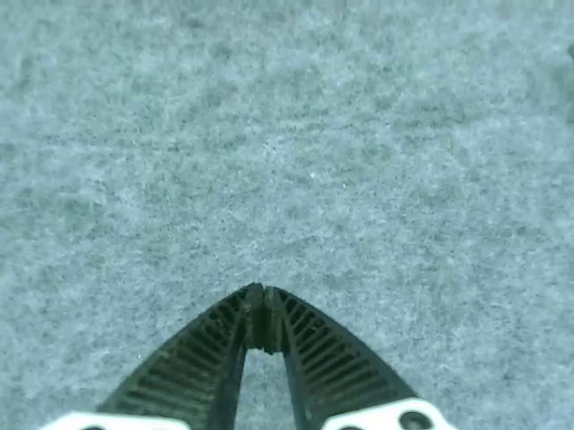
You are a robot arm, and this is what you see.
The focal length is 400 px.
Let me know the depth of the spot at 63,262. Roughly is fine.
0.15 metres
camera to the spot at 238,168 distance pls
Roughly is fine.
0.15 metres
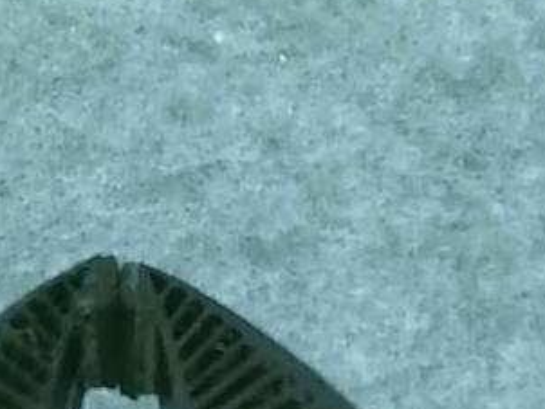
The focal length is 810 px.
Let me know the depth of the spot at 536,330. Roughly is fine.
0.15 metres
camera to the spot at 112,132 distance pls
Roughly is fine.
0.15 metres
